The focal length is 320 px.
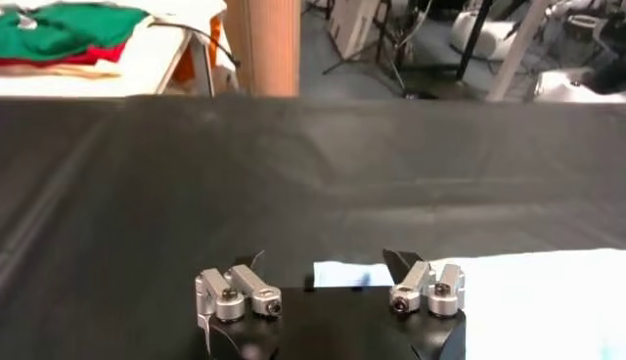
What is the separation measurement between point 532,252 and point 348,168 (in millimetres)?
176

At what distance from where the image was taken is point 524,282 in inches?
9.68

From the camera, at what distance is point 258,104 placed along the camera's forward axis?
0.407 metres

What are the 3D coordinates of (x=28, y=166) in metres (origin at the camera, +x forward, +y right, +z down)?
(0.306, -0.274, -0.014)

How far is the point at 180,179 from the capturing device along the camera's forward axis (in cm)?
30.6

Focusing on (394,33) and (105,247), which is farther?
(394,33)

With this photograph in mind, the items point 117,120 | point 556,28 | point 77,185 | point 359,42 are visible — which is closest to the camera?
point 77,185

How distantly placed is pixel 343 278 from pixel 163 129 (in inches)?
10.22

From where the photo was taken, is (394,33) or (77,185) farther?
(394,33)

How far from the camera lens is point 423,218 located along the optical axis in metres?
0.288

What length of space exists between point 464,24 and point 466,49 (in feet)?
2.100

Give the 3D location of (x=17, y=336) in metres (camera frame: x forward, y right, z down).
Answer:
(0.201, -0.187, 0.097)

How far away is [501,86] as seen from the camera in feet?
5.362

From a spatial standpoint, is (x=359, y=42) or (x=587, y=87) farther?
(x=359, y=42)

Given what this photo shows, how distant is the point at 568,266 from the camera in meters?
0.258

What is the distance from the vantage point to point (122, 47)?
486 mm

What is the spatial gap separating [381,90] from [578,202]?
195.5 cm

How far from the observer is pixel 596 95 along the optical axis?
1.619 m

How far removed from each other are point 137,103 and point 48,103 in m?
0.103

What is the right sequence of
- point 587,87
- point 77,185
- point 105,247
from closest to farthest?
point 105,247
point 77,185
point 587,87

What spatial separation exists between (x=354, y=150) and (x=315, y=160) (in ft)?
0.157

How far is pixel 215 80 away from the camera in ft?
3.268

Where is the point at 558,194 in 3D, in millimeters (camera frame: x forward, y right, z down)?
(320, 247, 13)
